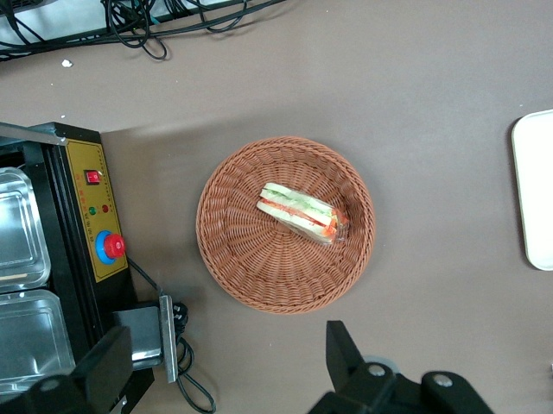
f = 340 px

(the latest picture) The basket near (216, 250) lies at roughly fifty-eight centimetres from the camera.
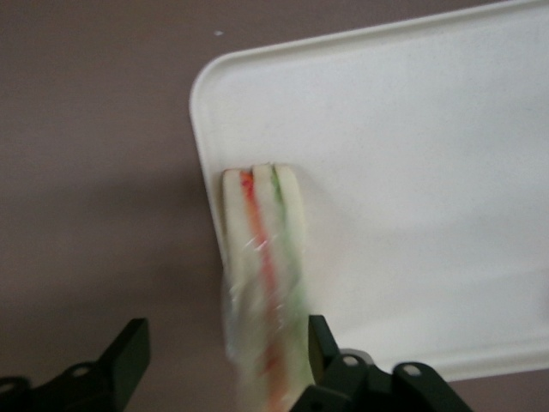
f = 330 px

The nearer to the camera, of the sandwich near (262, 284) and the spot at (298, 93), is the sandwich near (262, 284).
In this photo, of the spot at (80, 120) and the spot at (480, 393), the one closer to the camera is the spot at (80, 120).
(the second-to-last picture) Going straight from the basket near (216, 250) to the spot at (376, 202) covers twenty-nine centimetres.
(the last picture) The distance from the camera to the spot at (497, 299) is twenty-six centimetres.
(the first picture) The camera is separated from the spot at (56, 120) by sixty-two centimetres.
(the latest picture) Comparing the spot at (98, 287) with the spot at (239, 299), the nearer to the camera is the spot at (239, 299).
